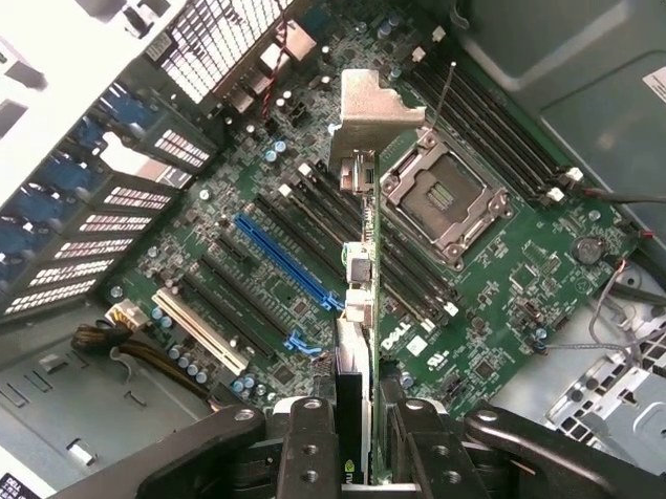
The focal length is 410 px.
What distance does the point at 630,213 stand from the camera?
314 millimetres

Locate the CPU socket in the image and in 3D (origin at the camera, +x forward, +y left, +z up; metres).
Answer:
(448, 196), at (0.312, -0.087, 0.040)

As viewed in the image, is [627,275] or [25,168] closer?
[25,168]

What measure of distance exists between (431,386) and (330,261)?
127mm

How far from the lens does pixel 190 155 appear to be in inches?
10.48

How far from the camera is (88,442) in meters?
0.205

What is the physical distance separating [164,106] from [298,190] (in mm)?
120

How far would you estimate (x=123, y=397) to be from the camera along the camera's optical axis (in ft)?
0.826

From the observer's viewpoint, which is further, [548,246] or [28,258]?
[548,246]

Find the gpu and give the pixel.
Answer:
[358,312]

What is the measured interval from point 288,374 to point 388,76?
0.238 meters

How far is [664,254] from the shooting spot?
0.322 meters

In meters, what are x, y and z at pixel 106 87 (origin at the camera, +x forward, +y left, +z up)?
(0.158, 0.087, 0.063)

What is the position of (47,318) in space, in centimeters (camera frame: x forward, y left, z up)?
(25.5, 17.9, -4.3)

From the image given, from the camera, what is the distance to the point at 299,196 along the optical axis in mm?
304

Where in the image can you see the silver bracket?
(370, 109)

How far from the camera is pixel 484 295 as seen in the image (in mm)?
320

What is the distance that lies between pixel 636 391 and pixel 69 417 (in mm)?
320

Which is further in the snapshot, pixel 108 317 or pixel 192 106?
pixel 108 317

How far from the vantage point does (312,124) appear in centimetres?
30.8
